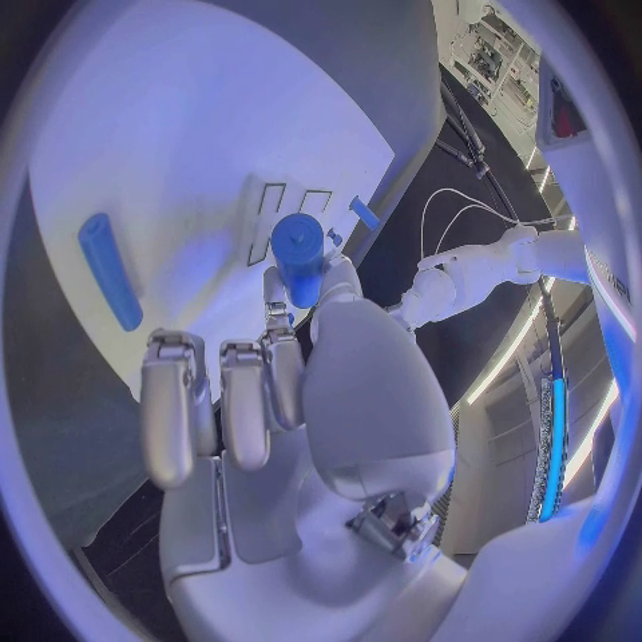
- Is the camera more than 20 centimeters away from the spot at (x=286, y=191)?
- no
- Of the spot at (x=444, y=353) and the spot at (x=337, y=226), which sits deeper in the scene?
- the spot at (x=444, y=353)
- i need the depth for the spot at (x=256, y=142)
(Unit: centimetres)
- about 7.9 centimeters
- Distance between the spot at (x=286, y=191) and the spot at (x=335, y=232) please
(Unit: centimetres)
- about 14.4 centimeters
